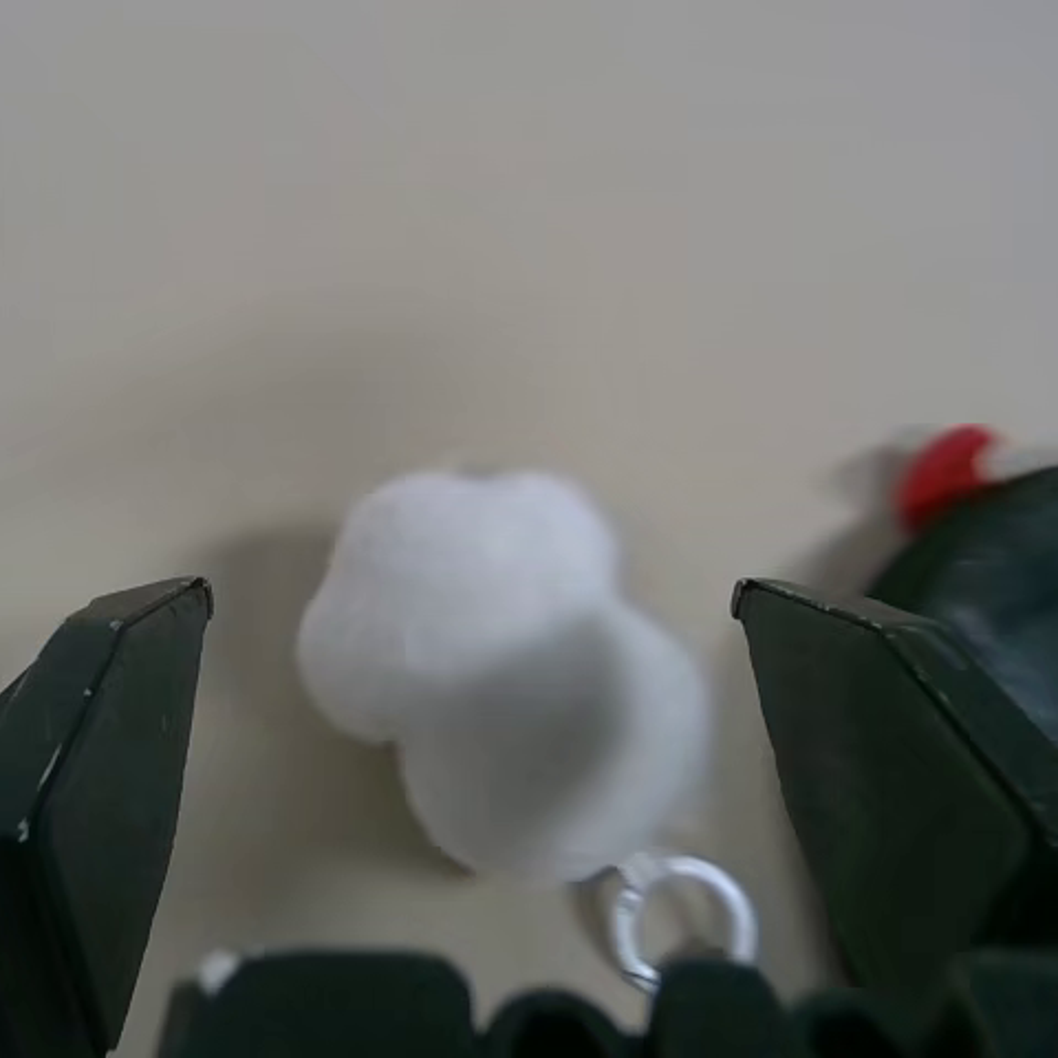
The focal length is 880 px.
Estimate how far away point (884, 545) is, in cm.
16.6
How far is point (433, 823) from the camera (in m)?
0.119
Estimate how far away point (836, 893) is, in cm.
8.1
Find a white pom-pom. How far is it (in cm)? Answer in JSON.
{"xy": [508, 664], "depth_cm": 11.8}
